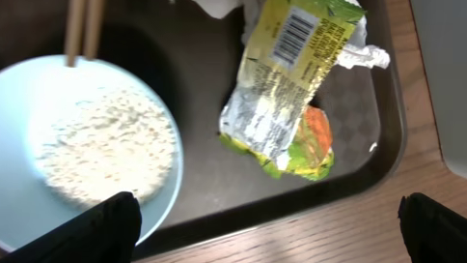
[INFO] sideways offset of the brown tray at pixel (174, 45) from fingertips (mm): 66 to the left
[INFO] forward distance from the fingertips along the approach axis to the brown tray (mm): 142
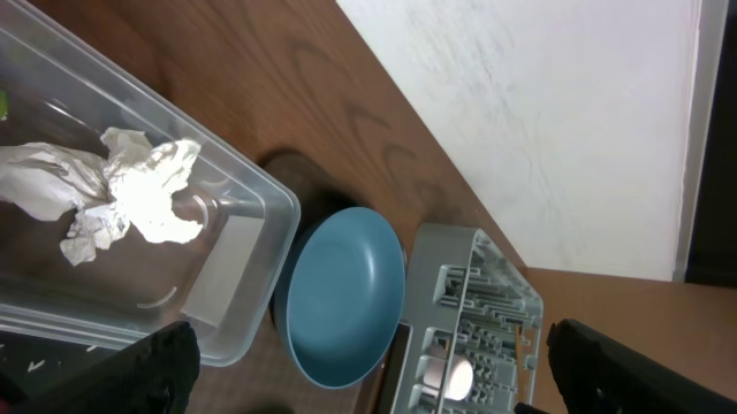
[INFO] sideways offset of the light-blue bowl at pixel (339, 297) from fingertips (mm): 41 to the left
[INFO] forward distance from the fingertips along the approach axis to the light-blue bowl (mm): 304
